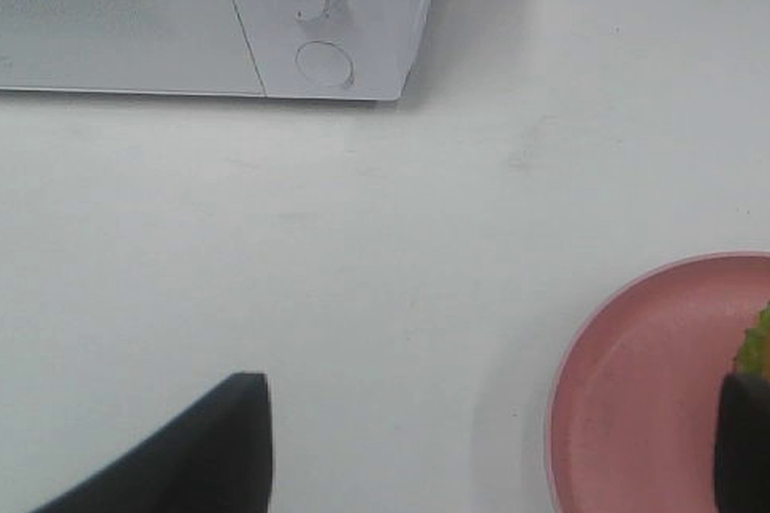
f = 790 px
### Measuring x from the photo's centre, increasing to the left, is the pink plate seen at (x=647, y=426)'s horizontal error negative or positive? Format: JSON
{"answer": "negative"}

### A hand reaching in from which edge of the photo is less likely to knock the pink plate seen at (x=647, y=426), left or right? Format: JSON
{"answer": "left"}

